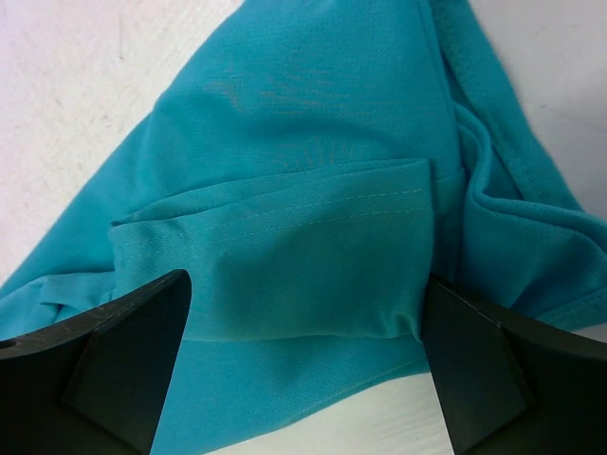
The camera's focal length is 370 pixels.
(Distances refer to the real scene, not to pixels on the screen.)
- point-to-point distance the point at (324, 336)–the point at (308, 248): 4cm.
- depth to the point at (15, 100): 24cm.
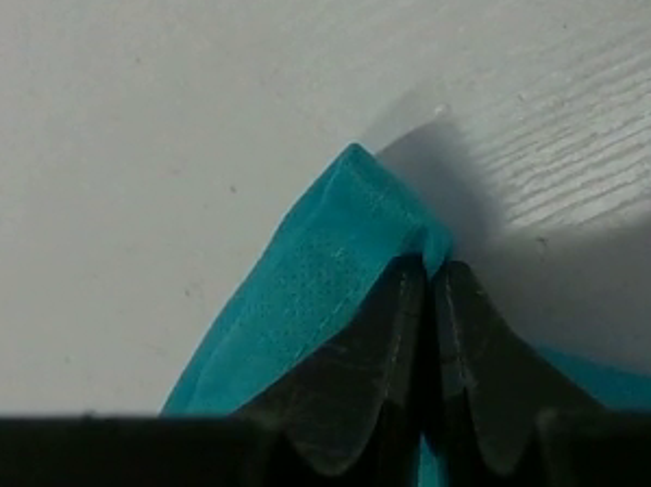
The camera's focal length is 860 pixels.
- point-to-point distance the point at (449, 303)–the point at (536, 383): 3cm.
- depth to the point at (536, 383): 9cm.
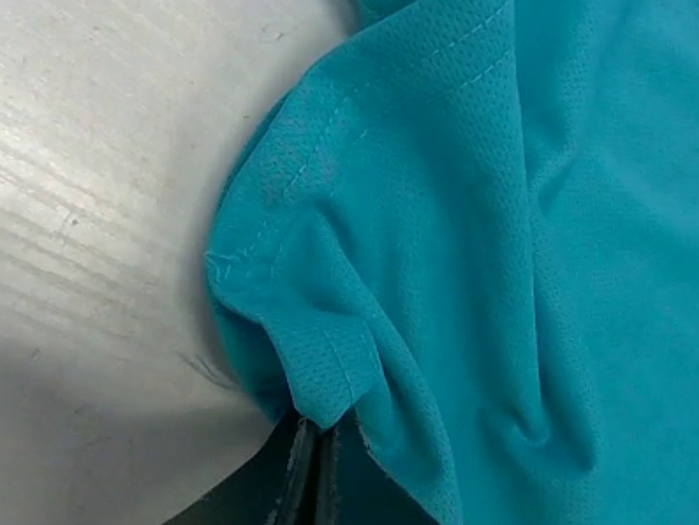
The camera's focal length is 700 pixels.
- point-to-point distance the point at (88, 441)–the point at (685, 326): 19cm.
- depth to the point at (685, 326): 23cm.
